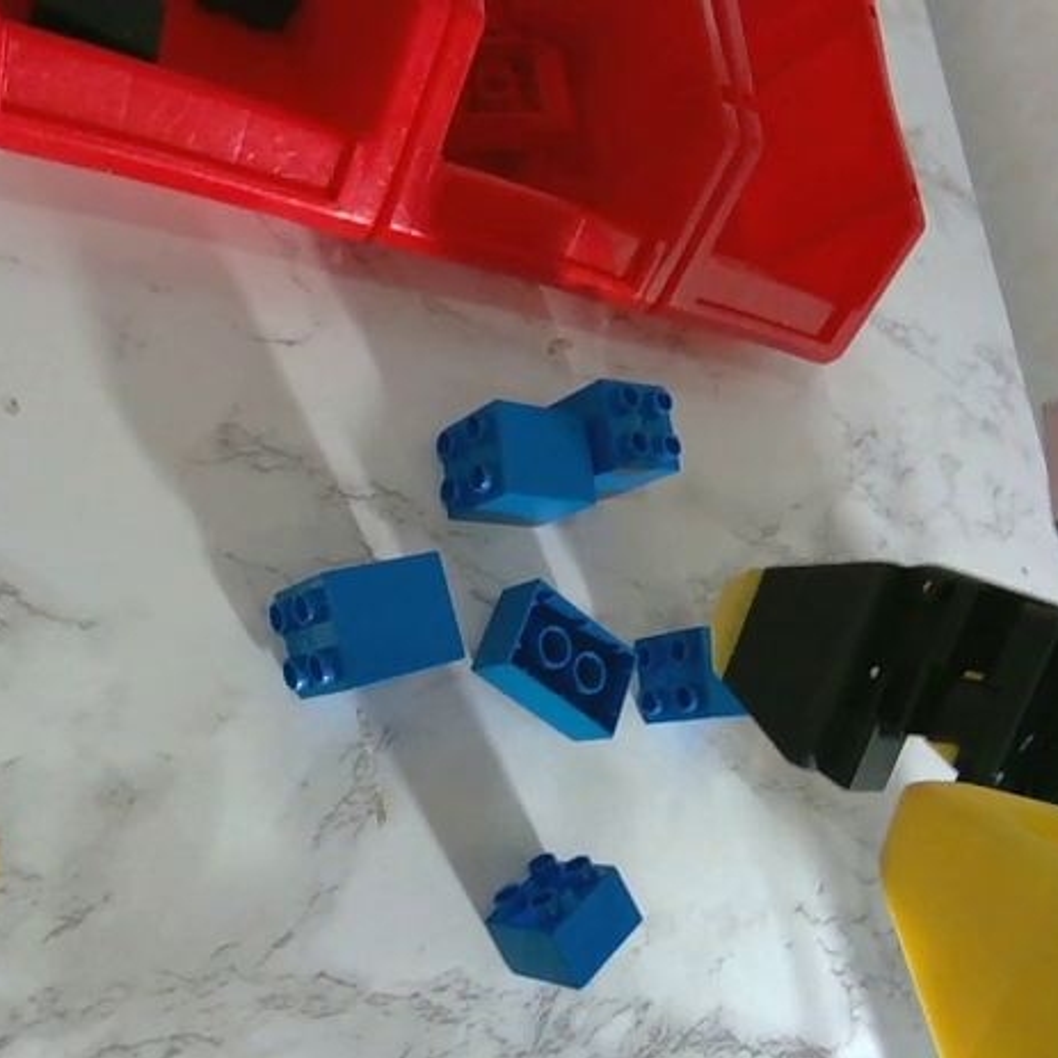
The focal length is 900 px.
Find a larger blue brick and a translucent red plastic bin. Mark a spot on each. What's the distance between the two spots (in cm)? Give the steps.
Larger blue brick: pixel (371, 622), depth: about 23.7 cm
Translucent red plastic bin: pixel (695, 161), depth: about 31.0 cm
Offset in the image plane: about 18.9 cm
Depth offset = 31.0 - 23.7 = 7.3 cm
Total distance = sqrt(offset in the image plane^2 + depth offset^2) = sqrt(18.9^2 + 7.3^2) = 20.3 cm
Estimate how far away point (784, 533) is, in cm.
40.0
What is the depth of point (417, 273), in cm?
31.6
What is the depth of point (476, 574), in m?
0.300
